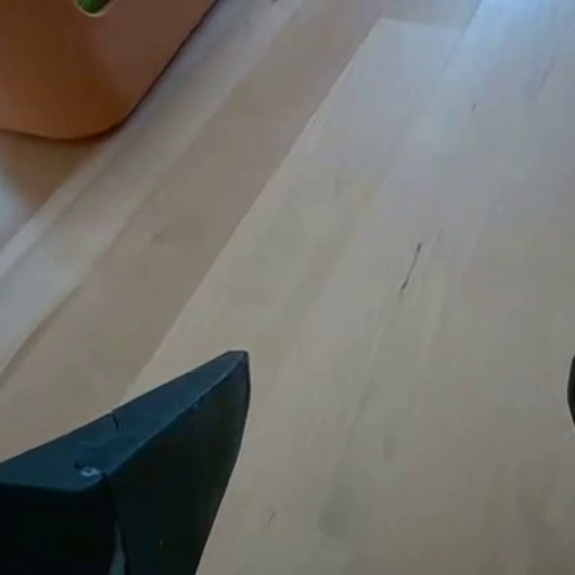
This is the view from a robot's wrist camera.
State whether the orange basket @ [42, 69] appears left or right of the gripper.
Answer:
Left, no doubt.
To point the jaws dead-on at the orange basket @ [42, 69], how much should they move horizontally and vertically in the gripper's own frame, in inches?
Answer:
You'd move 5.6 inches left and 2.8 inches up.
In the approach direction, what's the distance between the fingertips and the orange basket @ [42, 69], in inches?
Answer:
5.2 inches forward.
